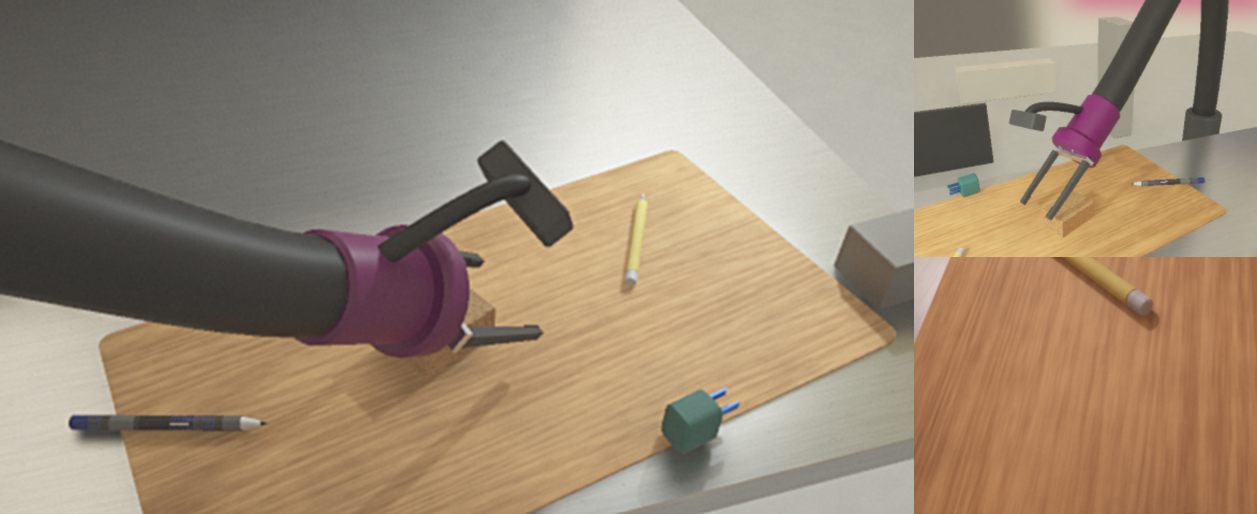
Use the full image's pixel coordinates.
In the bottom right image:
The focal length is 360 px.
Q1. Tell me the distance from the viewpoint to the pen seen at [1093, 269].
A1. roughly 20.0 centimetres

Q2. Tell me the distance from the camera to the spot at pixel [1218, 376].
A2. roughly 16.0 centimetres

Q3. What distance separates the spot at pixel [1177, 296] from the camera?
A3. roughly 18.7 centimetres

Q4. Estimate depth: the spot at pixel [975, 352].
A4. roughly 20.7 centimetres

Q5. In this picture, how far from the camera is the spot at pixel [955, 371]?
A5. roughly 20.5 centimetres

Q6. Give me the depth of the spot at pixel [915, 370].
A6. roughly 21.3 centimetres

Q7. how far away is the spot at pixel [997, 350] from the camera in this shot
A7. roughly 20.3 centimetres

